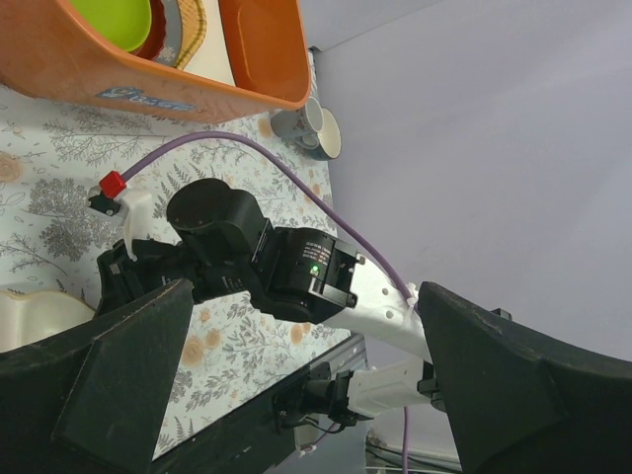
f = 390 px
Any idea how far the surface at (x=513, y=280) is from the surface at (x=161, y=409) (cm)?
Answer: 83cm
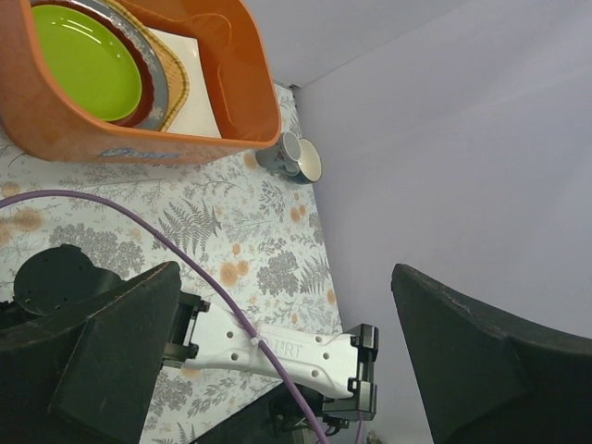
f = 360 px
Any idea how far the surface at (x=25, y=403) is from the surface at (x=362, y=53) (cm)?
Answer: 104cm
